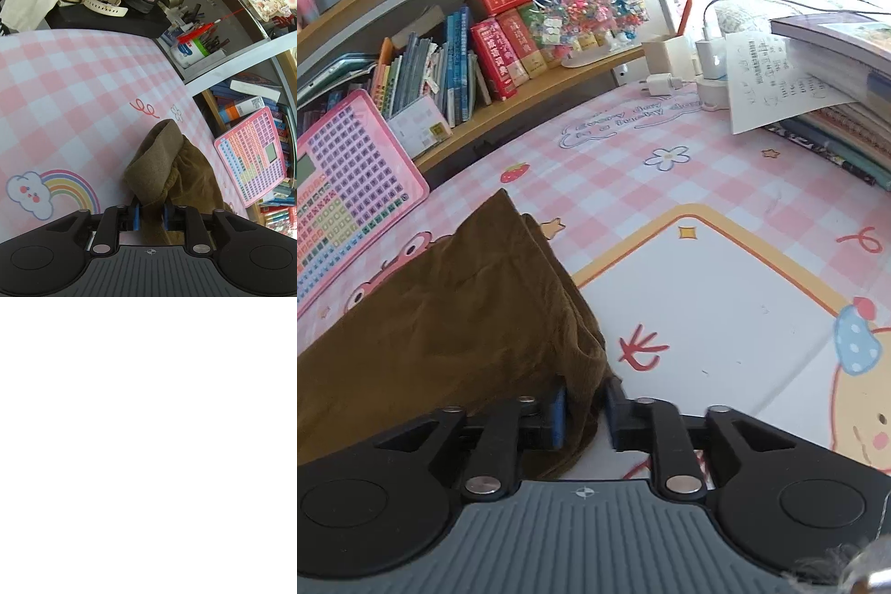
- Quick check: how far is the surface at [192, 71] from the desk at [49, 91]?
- 45.8 centimeters.
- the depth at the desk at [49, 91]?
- 14.2 centimeters.
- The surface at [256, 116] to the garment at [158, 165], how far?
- 41.9 centimeters.
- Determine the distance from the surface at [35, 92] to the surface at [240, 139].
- 48.2 centimeters.
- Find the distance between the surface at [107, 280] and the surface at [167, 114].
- 28.7 centimeters.
